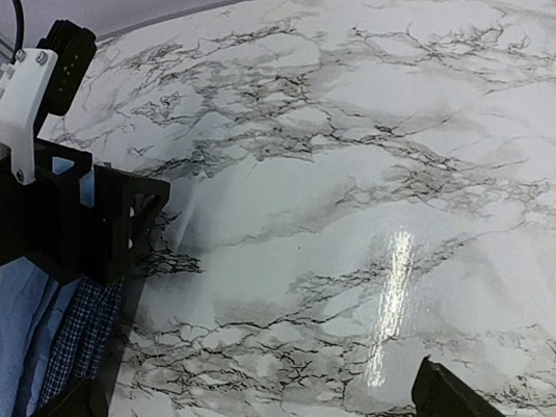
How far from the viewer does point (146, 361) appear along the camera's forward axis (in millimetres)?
255

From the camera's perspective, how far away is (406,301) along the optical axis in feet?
0.704

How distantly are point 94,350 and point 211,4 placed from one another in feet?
1.375

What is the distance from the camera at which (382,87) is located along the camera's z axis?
0.280m

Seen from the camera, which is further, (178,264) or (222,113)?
(222,113)

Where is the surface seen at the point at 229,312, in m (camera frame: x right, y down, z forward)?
(-0.035, 0.075, 0.250)

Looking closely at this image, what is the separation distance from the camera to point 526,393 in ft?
0.543

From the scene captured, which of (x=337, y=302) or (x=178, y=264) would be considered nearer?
(x=337, y=302)

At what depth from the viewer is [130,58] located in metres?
0.424

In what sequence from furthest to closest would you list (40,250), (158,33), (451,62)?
(158,33), (451,62), (40,250)

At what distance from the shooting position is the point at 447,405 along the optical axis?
76mm

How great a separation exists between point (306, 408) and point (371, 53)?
291 mm

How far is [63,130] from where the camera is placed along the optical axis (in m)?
0.419

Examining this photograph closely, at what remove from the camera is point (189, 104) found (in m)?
0.346

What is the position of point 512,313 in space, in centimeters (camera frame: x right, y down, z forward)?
(15.1, 6.4, 18.8)

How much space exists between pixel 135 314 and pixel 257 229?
12.6 centimetres

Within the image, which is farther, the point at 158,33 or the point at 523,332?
the point at 158,33

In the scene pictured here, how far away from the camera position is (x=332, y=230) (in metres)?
0.249

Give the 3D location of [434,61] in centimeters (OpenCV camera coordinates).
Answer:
(13.7, -12.6, 27.3)

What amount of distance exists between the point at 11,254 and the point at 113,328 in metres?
0.144

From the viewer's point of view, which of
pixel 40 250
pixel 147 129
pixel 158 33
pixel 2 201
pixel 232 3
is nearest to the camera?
pixel 2 201

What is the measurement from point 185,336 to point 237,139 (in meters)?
0.169

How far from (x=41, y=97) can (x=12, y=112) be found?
0.018 metres
